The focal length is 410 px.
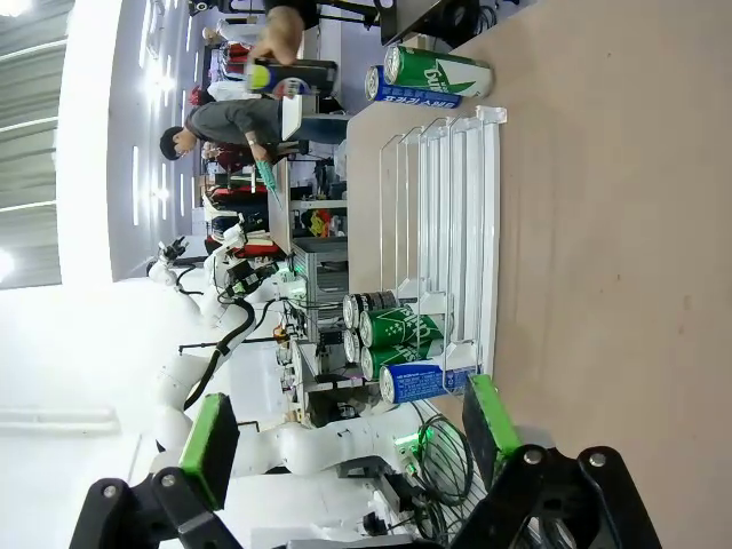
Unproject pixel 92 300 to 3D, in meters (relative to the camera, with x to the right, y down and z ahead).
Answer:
(-2.600, 0.156, 3.353)

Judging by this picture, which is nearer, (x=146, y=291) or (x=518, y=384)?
(x=518, y=384)

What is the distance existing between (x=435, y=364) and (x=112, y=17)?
4.272 m

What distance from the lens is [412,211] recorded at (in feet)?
2.438

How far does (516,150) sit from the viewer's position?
45.6 centimetres

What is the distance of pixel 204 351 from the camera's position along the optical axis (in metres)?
1.092

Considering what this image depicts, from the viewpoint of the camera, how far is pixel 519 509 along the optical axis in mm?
80

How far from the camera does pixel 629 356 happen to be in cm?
32.2

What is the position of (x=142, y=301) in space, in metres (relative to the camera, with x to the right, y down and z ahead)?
(-2.119, 0.167, 3.551)

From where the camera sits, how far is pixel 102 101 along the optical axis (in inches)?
118.18

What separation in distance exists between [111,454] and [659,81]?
4.478 metres

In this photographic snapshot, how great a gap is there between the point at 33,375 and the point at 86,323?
91.3 centimetres

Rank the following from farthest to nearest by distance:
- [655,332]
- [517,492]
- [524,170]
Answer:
[524,170]
[655,332]
[517,492]

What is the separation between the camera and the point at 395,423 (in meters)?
1.093

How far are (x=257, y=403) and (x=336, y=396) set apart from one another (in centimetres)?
65.3

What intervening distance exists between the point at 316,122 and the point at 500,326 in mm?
1784

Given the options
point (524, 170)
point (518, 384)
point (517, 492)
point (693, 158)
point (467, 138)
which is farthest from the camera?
point (467, 138)

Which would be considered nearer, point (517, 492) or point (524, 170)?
point (517, 492)

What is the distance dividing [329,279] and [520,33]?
250.0cm

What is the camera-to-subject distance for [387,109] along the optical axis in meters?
0.819

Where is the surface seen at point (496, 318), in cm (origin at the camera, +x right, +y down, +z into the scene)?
(17.0, 4.5, 52.4)

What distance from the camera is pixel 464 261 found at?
582mm

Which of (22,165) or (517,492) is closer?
(517,492)
